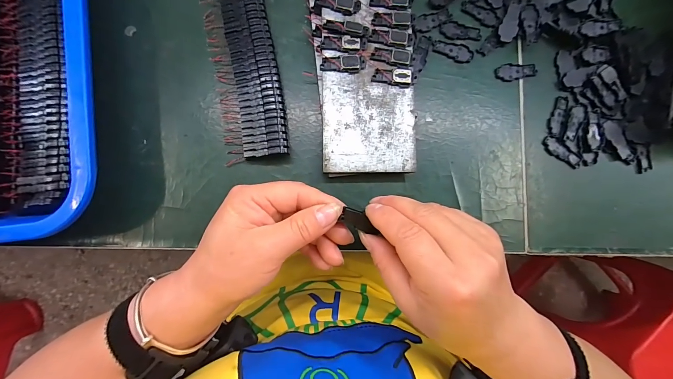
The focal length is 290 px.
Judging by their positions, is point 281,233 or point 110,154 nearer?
point 281,233

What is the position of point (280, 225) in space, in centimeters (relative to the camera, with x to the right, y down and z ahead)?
(-3.6, 2.3, 18.6)

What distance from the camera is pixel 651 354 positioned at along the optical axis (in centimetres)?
68.9

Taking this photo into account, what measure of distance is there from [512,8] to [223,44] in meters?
0.271

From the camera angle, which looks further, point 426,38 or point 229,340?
point 426,38

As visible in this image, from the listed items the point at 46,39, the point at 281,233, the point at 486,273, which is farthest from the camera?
the point at 46,39

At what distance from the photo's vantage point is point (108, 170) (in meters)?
0.249

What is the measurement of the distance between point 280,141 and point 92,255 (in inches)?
43.95

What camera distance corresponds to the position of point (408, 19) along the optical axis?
256 millimetres

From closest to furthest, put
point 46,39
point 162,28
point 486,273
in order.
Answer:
point 486,273 → point 46,39 → point 162,28

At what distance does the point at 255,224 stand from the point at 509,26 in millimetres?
291

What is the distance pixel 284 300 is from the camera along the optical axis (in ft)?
0.993

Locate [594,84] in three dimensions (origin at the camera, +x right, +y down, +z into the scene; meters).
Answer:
(0.241, -0.098, 0.272)

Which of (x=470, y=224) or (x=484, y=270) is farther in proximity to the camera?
(x=470, y=224)

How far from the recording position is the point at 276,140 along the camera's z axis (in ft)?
0.805

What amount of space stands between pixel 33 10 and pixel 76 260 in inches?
41.64

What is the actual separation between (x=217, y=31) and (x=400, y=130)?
0.185 meters

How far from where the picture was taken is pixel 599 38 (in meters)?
0.280

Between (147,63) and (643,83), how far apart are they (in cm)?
46.1

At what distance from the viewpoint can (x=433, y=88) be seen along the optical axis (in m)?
0.273

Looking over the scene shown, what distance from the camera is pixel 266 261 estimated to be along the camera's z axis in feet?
0.587

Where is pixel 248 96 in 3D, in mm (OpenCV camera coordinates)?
(-76, -80, 251)

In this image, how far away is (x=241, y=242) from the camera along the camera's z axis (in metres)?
0.177
